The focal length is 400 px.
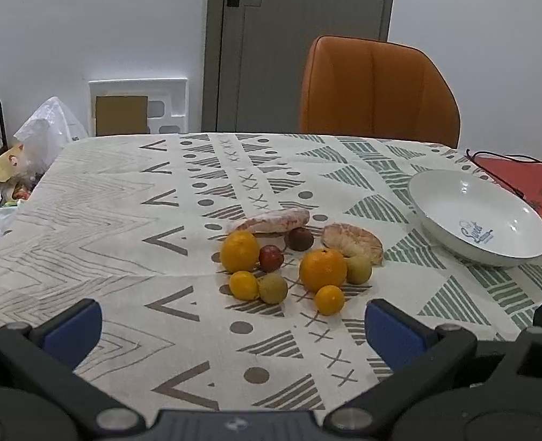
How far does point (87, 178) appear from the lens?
1.572 feet

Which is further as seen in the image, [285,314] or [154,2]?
[154,2]

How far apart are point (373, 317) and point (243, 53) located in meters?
1.766

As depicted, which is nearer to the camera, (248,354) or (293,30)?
(248,354)

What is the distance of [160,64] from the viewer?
165.2 centimetres

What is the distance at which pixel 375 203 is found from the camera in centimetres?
49.2

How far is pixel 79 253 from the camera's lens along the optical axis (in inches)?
13.87

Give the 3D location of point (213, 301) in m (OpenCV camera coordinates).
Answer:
(-0.048, 0.069, 0.331)

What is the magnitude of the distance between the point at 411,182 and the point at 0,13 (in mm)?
1839

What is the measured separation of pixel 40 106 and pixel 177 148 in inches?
49.68

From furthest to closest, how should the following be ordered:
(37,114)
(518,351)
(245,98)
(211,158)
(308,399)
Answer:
1. (245,98)
2. (37,114)
3. (211,158)
4. (308,399)
5. (518,351)

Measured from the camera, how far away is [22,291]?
0.968ft

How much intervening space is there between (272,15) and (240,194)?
145.8 cm

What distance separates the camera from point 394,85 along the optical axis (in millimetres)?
966

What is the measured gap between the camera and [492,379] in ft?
0.222

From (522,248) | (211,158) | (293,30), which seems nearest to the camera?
(522,248)

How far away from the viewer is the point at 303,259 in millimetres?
355

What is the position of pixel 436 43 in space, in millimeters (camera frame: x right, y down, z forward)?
(697, -714, 1432)

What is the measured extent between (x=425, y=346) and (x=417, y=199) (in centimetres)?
41.4

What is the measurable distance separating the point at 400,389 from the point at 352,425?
0.016 meters

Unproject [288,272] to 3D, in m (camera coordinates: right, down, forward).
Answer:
(0.017, 0.049, 0.378)

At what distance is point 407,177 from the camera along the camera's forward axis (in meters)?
0.578

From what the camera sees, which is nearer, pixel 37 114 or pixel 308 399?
pixel 308 399
